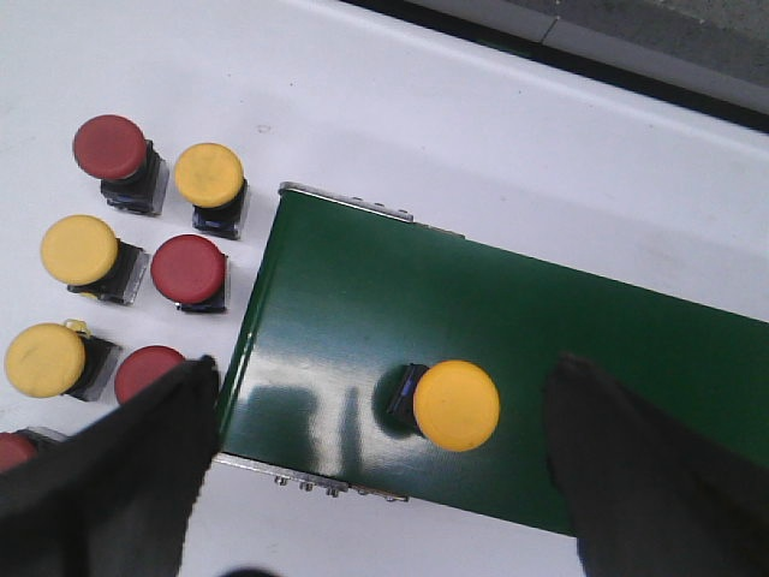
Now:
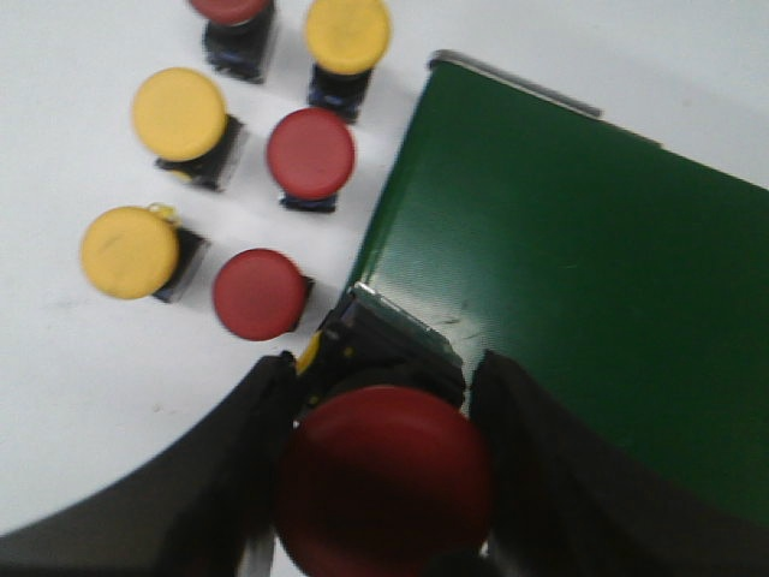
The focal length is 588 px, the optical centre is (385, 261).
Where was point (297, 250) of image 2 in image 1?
[198, 345]
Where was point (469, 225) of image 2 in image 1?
[317, 310]
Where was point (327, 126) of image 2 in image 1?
[197, 247]
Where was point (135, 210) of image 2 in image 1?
[50, 326]
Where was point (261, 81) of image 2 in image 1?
[156, 214]
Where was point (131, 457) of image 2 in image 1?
hidden
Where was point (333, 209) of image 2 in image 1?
[224, 309]
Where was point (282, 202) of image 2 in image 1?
[179, 308]
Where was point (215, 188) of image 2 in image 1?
[122, 302]
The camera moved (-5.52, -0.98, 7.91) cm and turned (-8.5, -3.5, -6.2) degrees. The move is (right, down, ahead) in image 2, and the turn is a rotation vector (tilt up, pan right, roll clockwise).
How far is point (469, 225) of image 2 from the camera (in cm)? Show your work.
Match in image 1: (317, 310)
Lens distortion: small
Corrected for the turn = (317, 310) rotated by (8.5, 3.5, 6.2) degrees = (353, 217)
Disparity in x = 353 - 469 = -116 px
Pixels from centre = 353 - 385 = -32 px
Depth = (focal length · move right - pixels from centre · move ahead) / disparity = (588 · (-5.52) - (-32) · 7.91) / (-116) = (-3245.76 - (-253.12)) / (-116) = -2992.64 / (-116) = 25.8 cm
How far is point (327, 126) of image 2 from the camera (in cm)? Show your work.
Match in image 1: (197, 247)
Lens distortion: small
Corrected for the turn = (197, 247) rotated by (8.5, 3.5, 6.2) degrees = (240, 141)
Disparity in x = 240 - 327 = -87 px
Pixels from centre = 240 - 385 = -145 px
Depth = (focal length · move right - pixels from centre · move ahead) / disparity = (588 · (-5.52) - (-145) · 7.91) / (-87) = (-3245.76 - (-1146.95)) / (-87) = -2098.81 / (-87) = 24.1 cm
